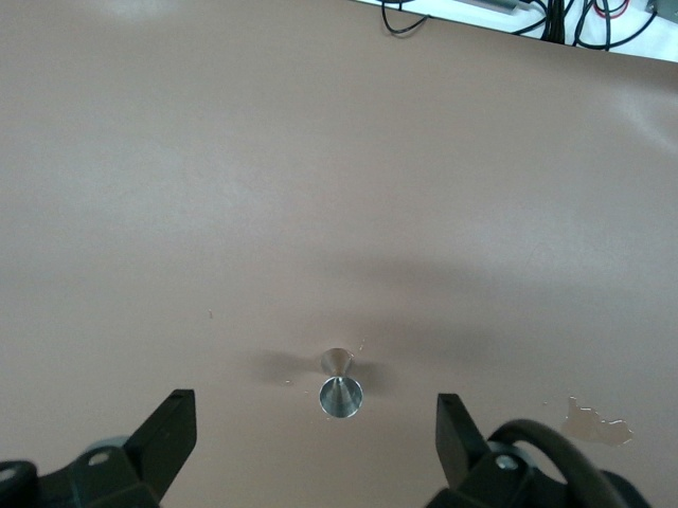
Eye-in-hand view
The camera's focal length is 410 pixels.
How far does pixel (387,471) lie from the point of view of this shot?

58.0 centimetres or so.

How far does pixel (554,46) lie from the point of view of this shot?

55.5 centimetres or so.

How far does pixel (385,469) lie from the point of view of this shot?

58.0 centimetres or so.

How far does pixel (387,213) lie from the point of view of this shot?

55.5 centimetres or so.

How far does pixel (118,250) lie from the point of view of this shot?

53.5 centimetres or so.

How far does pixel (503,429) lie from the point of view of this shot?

55.3 centimetres or so.

